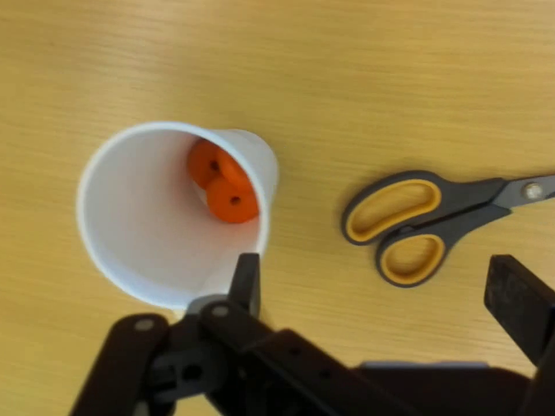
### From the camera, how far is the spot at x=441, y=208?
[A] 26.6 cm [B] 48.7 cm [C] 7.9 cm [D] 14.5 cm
[A] 26.6 cm

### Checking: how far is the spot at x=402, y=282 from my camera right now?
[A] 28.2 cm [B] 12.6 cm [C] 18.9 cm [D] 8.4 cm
[A] 28.2 cm

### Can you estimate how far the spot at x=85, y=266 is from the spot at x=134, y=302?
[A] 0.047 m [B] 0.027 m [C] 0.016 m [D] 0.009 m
[A] 0.047 m

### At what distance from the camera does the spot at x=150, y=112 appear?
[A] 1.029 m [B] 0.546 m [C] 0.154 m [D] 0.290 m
[D] 0.290 m

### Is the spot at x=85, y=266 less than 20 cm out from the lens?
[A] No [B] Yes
[A] No

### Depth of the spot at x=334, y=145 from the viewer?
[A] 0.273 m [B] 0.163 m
[A] 0.273 m

